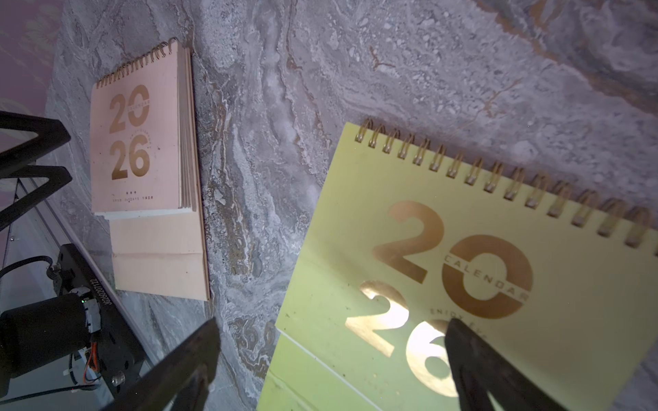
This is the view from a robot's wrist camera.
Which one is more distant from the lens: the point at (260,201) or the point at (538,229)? the point at (260,201)
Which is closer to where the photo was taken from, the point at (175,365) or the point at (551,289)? the point at (175,365)
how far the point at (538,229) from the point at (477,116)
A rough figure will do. 6 cm
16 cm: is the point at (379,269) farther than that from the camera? no
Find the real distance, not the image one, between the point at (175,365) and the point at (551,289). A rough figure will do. 15 cm
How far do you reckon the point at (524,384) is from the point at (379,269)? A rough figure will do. 7 cm
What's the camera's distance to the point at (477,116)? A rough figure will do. 12 cm
